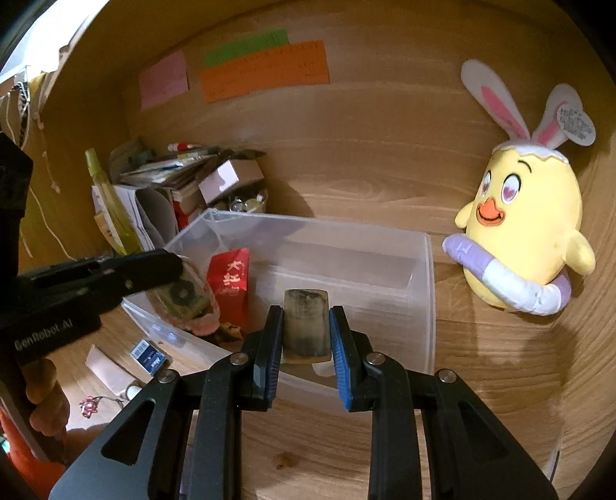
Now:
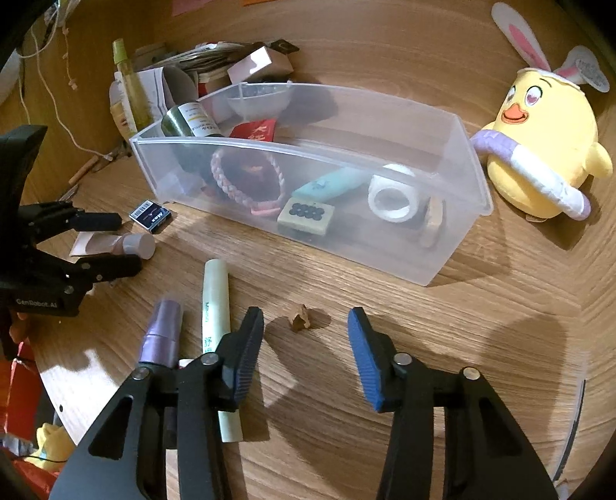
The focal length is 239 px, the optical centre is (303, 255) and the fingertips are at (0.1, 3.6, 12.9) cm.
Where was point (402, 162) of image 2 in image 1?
[375, 282]
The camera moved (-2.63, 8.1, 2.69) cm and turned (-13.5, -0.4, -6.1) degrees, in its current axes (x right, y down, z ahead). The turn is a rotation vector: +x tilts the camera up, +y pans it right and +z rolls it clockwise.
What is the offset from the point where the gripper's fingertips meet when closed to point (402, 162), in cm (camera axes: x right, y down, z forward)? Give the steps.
Match in image 1: (375, 282)
Lens distortion: too large to triangulate
Estimated depth ≈ 23.2 cm
Right of the camera ≈ 10.9 cm
Down from the camera ≈ -10.3 cm
From the fingertips = (right, down, depth) − fingertips = (10.9, -10.3, 23.2) − (0.1, 3.6, 12.9) = (10.8, -13.9, 10.3) cm
Between the fingers? no
